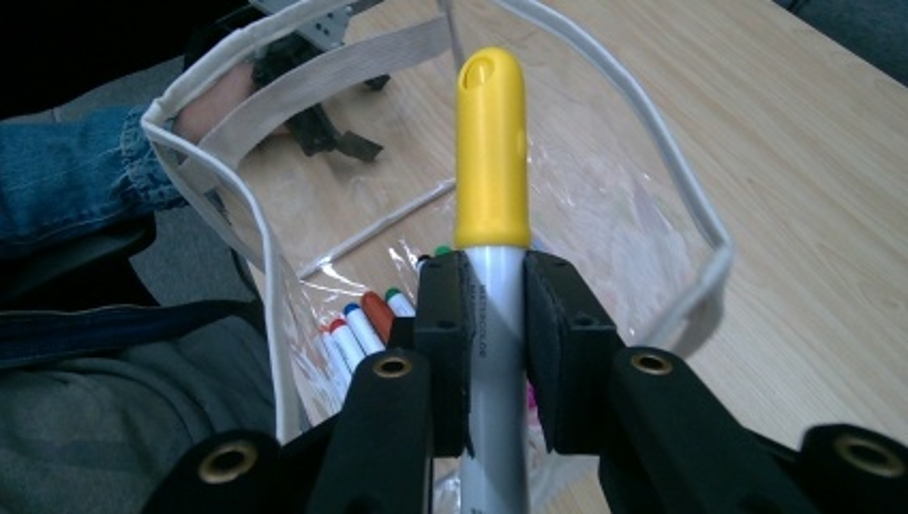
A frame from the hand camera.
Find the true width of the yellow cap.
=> 1.9 cm.
